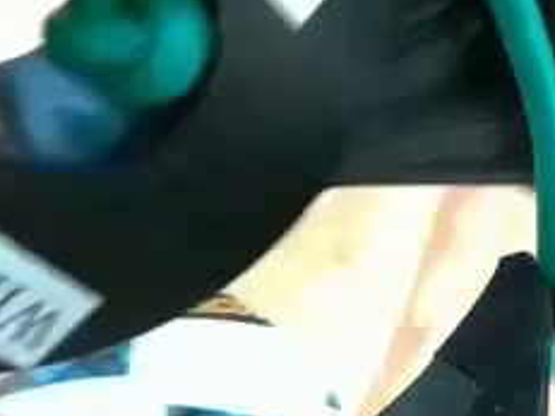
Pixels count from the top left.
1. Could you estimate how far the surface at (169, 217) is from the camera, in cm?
8.3 centimeters
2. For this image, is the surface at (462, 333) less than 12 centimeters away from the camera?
Yes
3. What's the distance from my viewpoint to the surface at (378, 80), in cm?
9.0 centimeters
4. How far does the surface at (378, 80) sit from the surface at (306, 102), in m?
0.010 meters
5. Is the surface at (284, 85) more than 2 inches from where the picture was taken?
Yes
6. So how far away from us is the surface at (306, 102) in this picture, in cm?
8.6 centimeters
